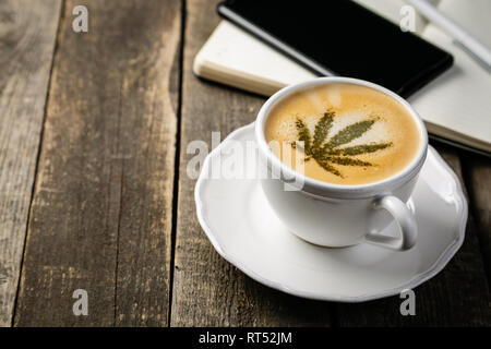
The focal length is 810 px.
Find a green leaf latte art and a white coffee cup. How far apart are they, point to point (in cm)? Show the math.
Green leaf latte art: pixel (334, 143), depth ≈ 46.3 cm
White coffee cup: pixel (336, 200), depth ≈ 43.0 cm
Offset in the image plane ≈ 3.2 cm
Depth offset = 46.3 - 43.0 = 3.3 cm
Distance = √(offset in the image plane² + depth offset²) = √(3.2² + 3.3²) = 4.6 cm
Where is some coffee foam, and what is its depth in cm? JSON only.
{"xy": [346, 116], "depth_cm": 47.8}
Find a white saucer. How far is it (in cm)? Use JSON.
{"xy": [319, 264], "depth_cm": 46.3}
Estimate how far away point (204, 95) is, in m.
0.59
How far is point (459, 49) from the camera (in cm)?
60.2
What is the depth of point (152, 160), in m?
0.55
